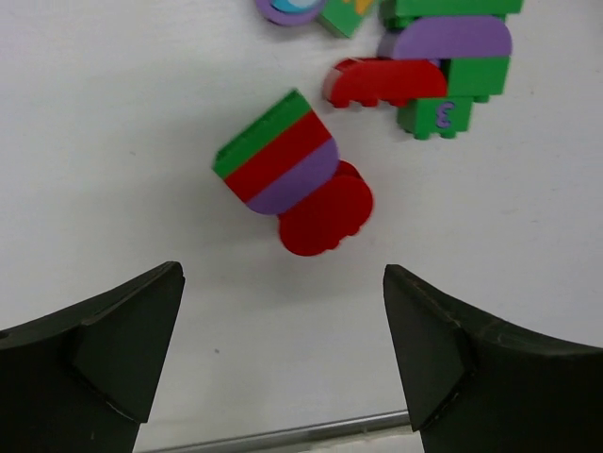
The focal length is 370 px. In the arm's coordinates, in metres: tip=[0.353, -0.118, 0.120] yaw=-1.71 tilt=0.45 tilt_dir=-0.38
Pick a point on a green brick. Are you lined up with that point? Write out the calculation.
Green brick: at (292, 108)
Going straight down, the gripper lands at: (271, 202)
Gap right in the image ≈ 0.013 m
Gap up in the image ≈ 0.053 m
Image right, in the arm's axes = (cos(yaw), sin(yaw)) = (cos(-1.71), sin(-1.71)) = (-0.139, -0.990)
Image up, in the arm's axes = (-sin(yaw), cos(yaw)) = (0.990, -0.139)
Move = gap right * image right + gap up * image up = 0.013 * (-0.139, -0.990) + 0.053 * (0.990, -0.139) = (0.051, -0.020) m
Goal = tip + move = (0.353, -0.118) + (0.051, -0.020) = (0.404, -0.138) m
Distance to move = sqrt(0.051^2 + (-0.020)^2) = 0.055 m
Lined up (within 0.02 m)? 0.055 >= 0.02, so no
